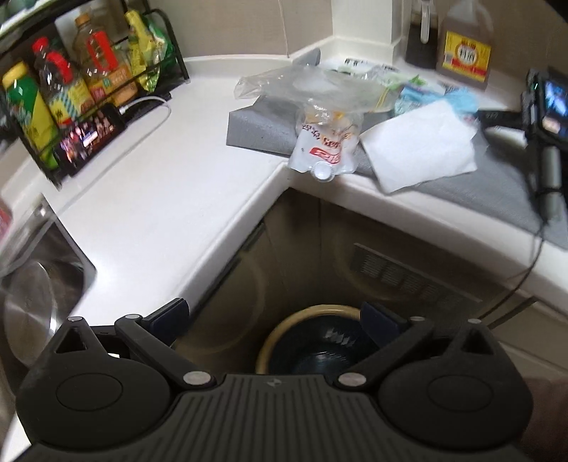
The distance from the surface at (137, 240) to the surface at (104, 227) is 7.5 centimetres.
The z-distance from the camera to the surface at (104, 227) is 30.7 centimetres.
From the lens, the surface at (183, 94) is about 51.9 centimetres away.
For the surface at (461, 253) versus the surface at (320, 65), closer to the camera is the surface at (461, 253).
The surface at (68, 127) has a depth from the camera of 37.0 centimetres.
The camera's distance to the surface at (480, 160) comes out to 27.4 centimetres.
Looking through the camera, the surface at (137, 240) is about 28.3 centimetres away.
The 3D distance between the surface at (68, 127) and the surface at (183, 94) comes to 27.0 centimetres.
